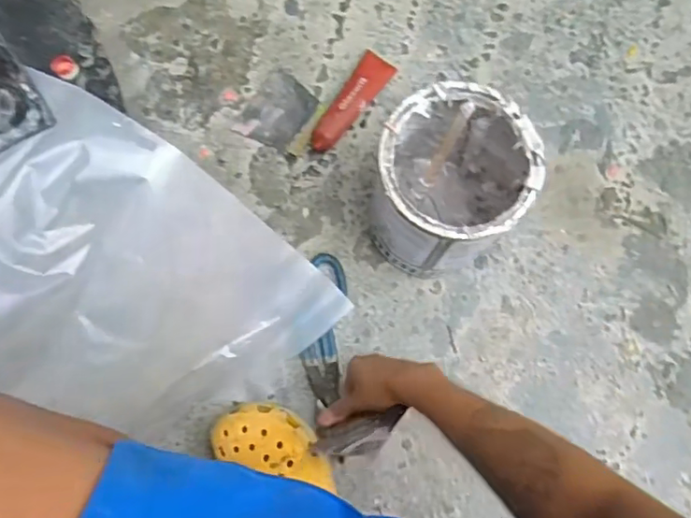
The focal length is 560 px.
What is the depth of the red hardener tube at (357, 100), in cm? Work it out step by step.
Edges: (382, 59), (317, 152)
Real size ≈ 15.4 cm
Size in the image = √((382 - 317)² + (152 - 59)²) = 113 px
Distance from the camera = focal length · real size / size in the image = 560 · 15.4 / 113 = 76.3 cm
